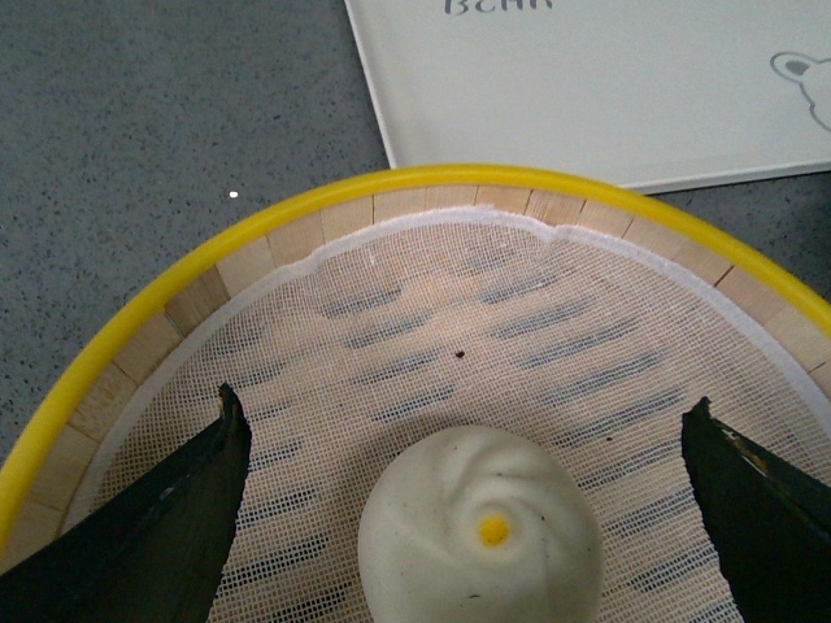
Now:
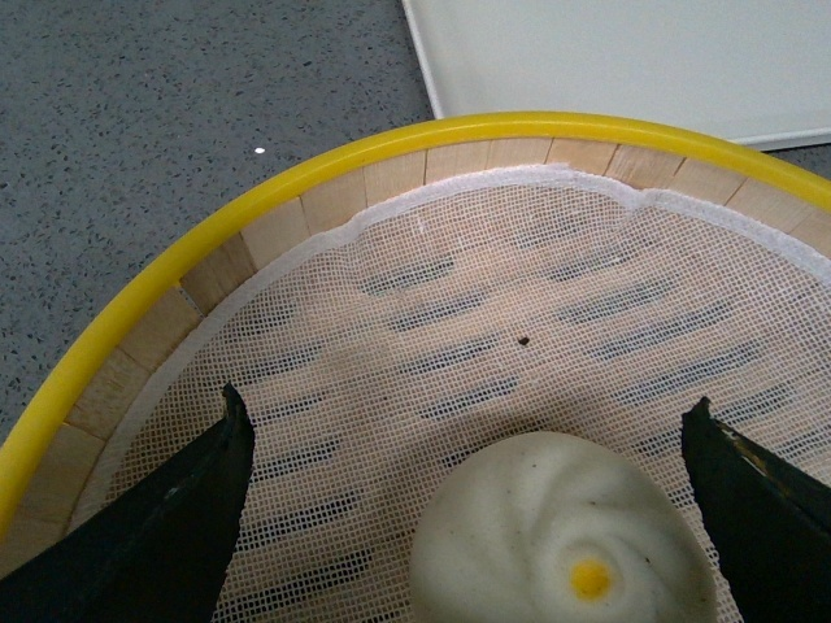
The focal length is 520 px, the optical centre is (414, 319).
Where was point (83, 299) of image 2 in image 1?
[72, 328]
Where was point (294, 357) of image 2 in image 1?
[262, 372]
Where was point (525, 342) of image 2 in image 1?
[461, 355]
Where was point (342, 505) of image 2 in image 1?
[303, 496]
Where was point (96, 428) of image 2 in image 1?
[92, 431]
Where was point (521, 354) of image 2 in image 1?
[457, 366]
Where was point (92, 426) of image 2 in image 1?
[89, 429]
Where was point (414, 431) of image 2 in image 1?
[366, 432]
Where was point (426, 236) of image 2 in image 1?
[377, 267]
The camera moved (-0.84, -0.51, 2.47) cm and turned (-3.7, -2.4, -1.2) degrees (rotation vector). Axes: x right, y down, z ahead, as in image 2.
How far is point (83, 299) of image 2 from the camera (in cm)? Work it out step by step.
Match in image 1: (72, 328)
Lens distortion: small
With the camera's turn undone = (72, 328) rotated by (3.7, 2.4, 1.2) degrees = (102, 288)
Shift in x = 102 - 83 = 19 px
Pixels from centre = 102 - 414 = -312 px
Depth = (focal length · move right - pixels from centre · move ahead) / shift = (520 · (-0.84) - (-312) · 2.47) / 19 = (-436.8 - (-770.64)) / 19 = 333.84 / 19 = 17.6 cm
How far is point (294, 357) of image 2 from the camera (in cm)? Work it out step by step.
Match in image 1: (262, 372)
Lens distortion: small
With the camera's turn undone = (262, 372) rotated by (3.7, 2.4, 1.2) degrees = (285, 335)
Shift in y = 335 - 357 = -22 px
Pixels from centre = 335 - 319 = 16 px
Depth = (focal length · move down - pixels from centre · move ahead) / shift = (520 · (-0.51) - 16 · 2.47) / (-22) = (-265.2 - 39.52) / (-22) = -304.72 / (-22) = 13.9 cm
